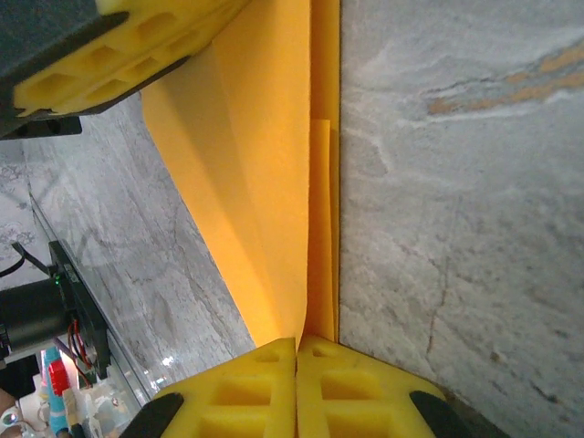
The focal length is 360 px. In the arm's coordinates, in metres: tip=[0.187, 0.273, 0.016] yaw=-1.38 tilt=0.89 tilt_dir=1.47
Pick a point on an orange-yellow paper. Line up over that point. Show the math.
Orange-yellow paper: pixel (230, 116)
Going straight down, the gripper lands at: (307, 348)
Offset right in the image ≈ -0.025 m
Offset up in the image ≈ 0.062 m
Image right, in the arm's axes = (cos(yaw), sin(yaw)) = (cos(-1.38), sin(-1.38)) = (0.190, -0.982)
Image up, in the arm's axes = (-sin(yaw), cos(yaw)) = (0.982, 0.190)
Move = offset right * image right + offset up * image up = -0.025 * (0.190, -0.982) + 0.062 * (0.982, 0.190) = (0.056, 0.036) m
Target = tip + move = (0.187, 0.273) + (0.056, 0.036) = (0.243, 0.309) m
Distance to move = sqrt(0.056^2 + 0.036^2) = 0.067 m
Lined up before moving (within 0.02 m)? 0.067 >= 0.02, so no
